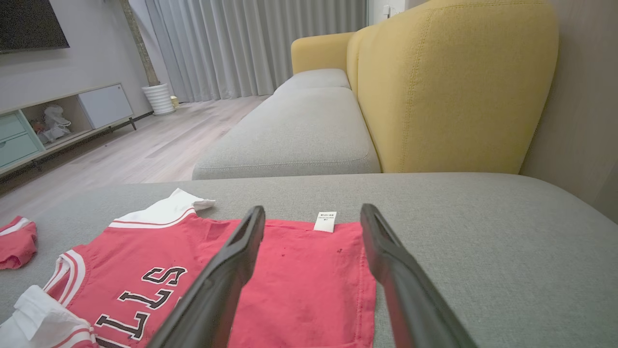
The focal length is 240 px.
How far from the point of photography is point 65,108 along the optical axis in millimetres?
2027

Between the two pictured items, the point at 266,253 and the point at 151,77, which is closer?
the point at 266,253

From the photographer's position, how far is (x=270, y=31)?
3288 mm

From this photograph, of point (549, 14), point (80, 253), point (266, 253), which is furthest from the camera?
point (549, 14)

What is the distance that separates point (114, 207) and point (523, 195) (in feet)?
2.429

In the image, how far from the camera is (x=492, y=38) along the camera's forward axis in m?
0.420

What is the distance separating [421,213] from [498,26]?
38.5cm

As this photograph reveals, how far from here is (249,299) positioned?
244mm

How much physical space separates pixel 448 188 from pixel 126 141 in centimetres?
275.4

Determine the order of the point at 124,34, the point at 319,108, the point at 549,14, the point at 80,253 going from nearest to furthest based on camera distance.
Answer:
the point at 80,253 → the point at 549,14 → the point at 319,108 → the point at 124,34

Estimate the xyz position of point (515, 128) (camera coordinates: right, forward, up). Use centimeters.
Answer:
(44.3, 49.5, 13.8)

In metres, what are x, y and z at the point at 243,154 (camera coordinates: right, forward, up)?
(-0.193, 0.696, 0.112)

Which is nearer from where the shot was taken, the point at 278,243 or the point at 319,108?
the point at 278,243

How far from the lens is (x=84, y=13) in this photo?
232.1cm

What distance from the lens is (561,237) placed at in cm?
28.9

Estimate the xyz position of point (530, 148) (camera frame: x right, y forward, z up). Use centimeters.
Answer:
(50.9, 52.9, 10.2)

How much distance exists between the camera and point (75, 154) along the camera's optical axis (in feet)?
6.826

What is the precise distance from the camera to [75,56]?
2252mm

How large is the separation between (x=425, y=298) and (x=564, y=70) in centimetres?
65.2

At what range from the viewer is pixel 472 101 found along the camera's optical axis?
0.473 m

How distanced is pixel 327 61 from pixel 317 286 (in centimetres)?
281.1

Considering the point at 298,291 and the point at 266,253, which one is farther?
the point at 266,253

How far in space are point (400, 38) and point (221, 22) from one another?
371.1 cm
